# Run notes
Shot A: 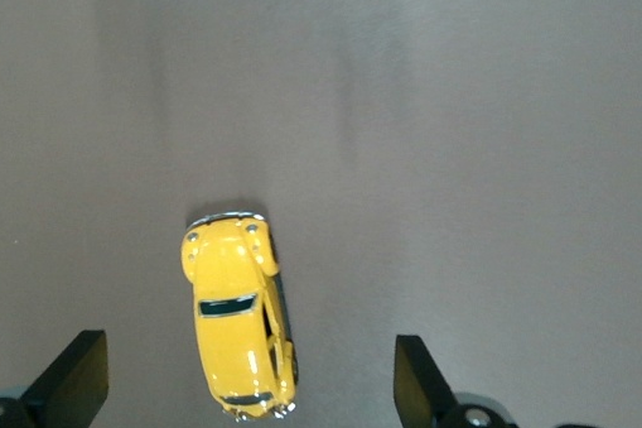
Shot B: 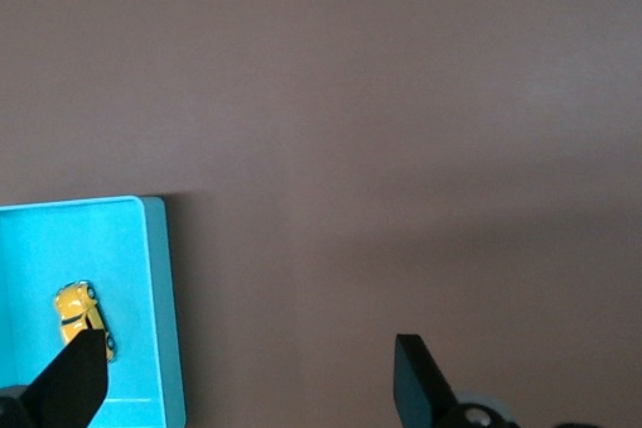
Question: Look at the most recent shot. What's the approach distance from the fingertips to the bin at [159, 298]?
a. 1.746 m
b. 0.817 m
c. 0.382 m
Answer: c. 0.382 m

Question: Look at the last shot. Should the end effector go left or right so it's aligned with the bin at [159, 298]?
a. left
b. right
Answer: a. left

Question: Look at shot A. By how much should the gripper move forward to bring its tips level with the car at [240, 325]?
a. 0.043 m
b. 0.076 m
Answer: b. 0.076 m

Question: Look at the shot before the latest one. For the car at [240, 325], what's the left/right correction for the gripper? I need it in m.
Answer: left by 0.011 m

